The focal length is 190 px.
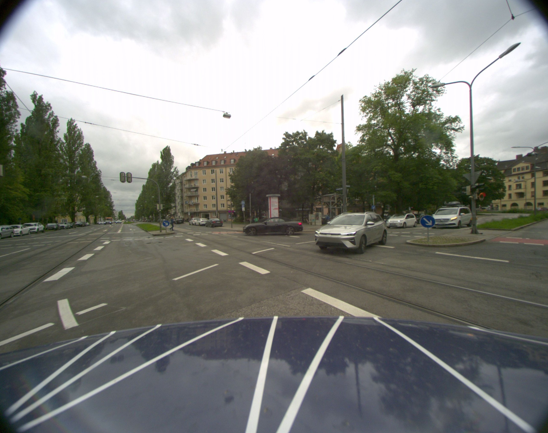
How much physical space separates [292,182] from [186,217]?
168ft

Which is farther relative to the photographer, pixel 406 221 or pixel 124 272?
pixel 406 221

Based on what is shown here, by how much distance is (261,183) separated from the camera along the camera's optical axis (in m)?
29.8

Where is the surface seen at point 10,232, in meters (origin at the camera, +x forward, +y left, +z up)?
(21.56, 28.83, -1.80)

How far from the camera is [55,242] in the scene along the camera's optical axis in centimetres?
1540

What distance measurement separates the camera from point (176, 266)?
6.74m

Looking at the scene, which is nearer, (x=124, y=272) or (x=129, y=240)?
(x=124, y=272)

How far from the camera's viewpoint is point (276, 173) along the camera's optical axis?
29.2 metres

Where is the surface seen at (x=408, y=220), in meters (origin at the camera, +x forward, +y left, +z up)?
(19.04, -13.28, -0.38)

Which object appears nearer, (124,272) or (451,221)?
(124,272)

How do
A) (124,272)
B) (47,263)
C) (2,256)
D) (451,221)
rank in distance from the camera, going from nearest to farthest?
(124,272), (47,263), (2,256), (451,221)

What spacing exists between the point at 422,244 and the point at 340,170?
26.8m

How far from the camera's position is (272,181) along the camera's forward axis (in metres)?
28.8

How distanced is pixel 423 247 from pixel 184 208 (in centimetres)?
7760

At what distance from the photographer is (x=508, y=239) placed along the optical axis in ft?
31.8

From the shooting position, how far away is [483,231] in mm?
12855

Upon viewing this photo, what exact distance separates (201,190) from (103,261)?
60.3 metres

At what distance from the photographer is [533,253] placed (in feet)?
22.4

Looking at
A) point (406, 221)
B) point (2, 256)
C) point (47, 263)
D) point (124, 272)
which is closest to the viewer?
point (124, 272)

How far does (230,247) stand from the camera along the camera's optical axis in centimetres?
1020

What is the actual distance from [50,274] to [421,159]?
40.4 meters

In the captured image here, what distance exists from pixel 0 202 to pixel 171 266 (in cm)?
4966

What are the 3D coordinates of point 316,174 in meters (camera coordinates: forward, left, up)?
(29.41, -6.38, 6.28)
